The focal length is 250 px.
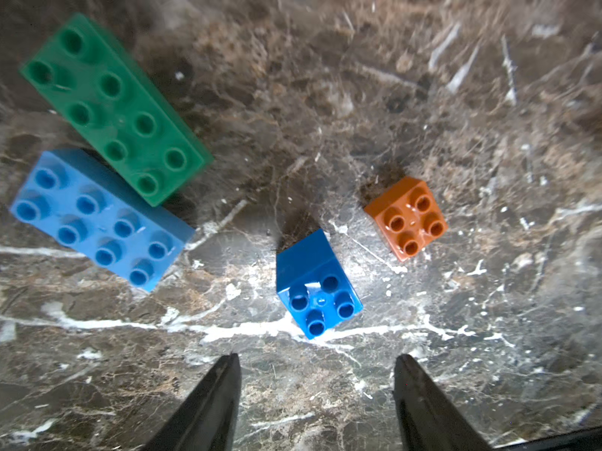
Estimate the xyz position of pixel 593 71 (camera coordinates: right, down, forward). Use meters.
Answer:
(0.170, -0.084, 0.137)

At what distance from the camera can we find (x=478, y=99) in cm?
13.6

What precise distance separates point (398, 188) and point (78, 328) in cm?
19.9

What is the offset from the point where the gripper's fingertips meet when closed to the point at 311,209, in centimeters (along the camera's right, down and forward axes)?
(0.1, -5.9, 5.1)

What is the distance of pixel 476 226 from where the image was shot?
0.522 ft

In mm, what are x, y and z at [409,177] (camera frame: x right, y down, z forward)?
(63, -26, 142)

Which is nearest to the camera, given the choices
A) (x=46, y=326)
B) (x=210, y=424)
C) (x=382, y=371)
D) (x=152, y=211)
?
(x=210, y=424)

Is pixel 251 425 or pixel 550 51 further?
pixel 251 425

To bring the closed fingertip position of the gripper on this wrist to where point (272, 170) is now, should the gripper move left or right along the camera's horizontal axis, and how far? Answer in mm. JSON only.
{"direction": "left", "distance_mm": 20}

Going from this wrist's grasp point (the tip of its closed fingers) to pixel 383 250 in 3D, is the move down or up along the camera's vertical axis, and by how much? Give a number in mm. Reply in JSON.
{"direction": "up", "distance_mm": 36}

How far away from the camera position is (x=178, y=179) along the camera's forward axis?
11.5cm

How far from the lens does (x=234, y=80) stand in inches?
4.88

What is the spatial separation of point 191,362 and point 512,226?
0.229 meters

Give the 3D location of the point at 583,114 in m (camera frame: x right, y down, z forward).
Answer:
(0.172, -0.063, 0.143)

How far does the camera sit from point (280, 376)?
0.180 metres

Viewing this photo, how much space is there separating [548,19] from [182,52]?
0.616 ft

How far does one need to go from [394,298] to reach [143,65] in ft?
0.607

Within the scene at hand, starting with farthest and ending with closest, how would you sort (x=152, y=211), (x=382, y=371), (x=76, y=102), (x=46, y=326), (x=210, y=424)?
(x=382, y=371), (x=46, y=326), (x=152, y=211), (x=76, y=102), (x=210, y=424)

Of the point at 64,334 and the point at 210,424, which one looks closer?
the point at 210,424

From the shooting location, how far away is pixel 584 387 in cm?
22.0

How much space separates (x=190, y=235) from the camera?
0.135 m

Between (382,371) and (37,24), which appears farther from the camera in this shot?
(382,371)

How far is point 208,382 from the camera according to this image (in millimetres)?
80

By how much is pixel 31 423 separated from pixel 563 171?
37.4 centimetres

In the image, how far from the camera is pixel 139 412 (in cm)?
17.7

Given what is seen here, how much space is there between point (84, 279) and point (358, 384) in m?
0.189

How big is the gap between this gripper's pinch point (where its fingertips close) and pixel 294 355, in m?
0.088
